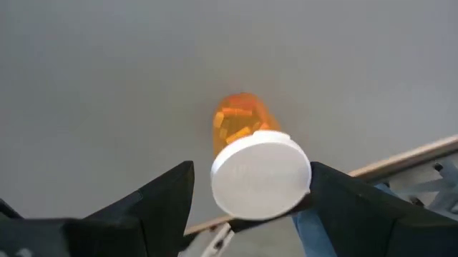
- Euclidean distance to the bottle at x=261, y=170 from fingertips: 0.009 metres.
